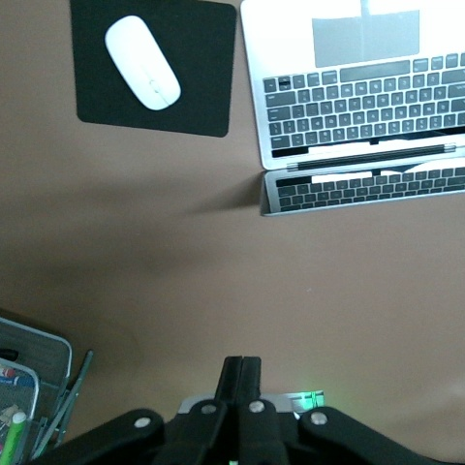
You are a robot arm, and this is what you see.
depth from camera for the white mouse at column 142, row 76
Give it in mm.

467 millimeters

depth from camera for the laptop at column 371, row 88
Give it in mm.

489 millimeters

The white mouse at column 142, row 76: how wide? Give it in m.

0.059 meters

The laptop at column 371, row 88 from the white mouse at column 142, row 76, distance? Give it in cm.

29.3 centimeters

